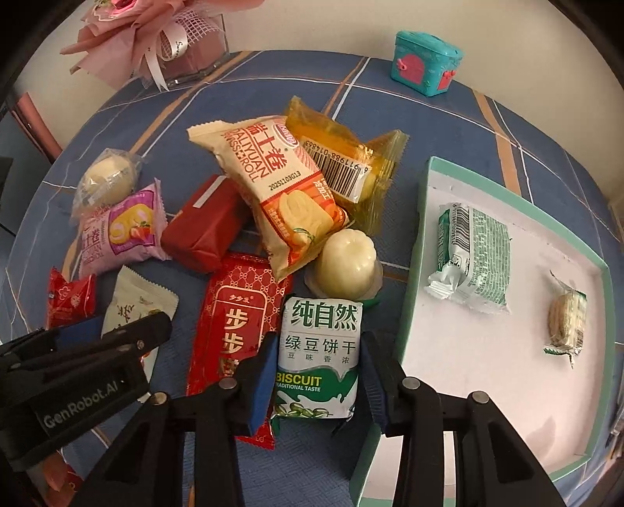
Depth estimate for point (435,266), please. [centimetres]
~14.4 centimetres
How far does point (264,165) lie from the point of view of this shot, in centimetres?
~10.9 centimetres
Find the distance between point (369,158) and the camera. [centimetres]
~12.5 centimetres
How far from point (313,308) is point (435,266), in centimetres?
~8.8 centimetres
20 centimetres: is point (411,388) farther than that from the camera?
no
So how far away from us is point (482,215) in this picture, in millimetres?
~130 millimetres
